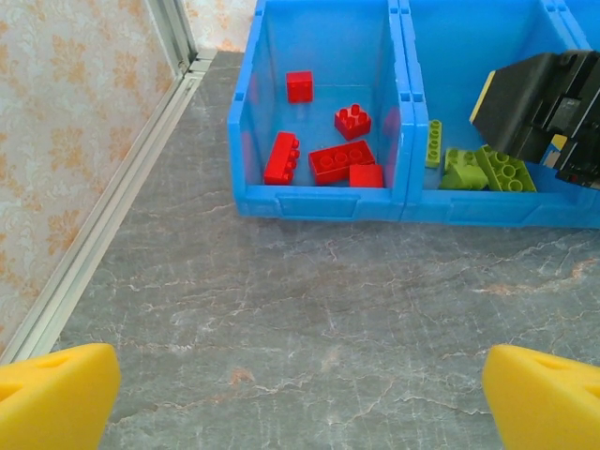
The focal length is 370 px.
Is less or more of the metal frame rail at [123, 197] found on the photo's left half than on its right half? more
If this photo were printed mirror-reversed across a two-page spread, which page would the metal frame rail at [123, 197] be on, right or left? right
